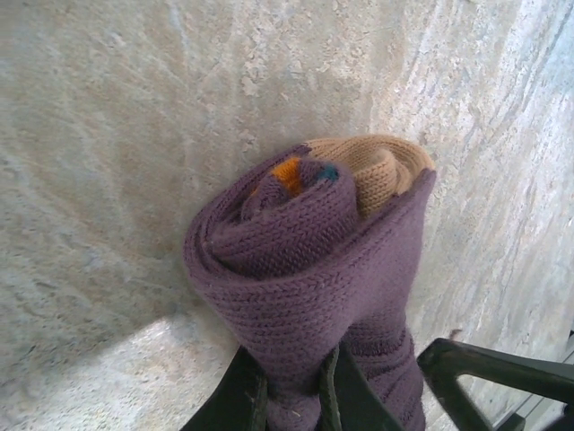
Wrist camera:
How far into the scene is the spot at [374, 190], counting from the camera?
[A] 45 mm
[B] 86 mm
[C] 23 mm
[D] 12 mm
B
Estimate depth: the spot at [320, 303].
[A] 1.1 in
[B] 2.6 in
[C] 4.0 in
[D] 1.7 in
B
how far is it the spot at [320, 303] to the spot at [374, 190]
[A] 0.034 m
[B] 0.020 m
A
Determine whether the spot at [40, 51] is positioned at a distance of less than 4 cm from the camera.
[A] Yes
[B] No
B
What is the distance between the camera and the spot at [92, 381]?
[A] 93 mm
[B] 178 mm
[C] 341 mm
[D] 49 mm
A
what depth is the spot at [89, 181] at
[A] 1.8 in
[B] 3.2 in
B
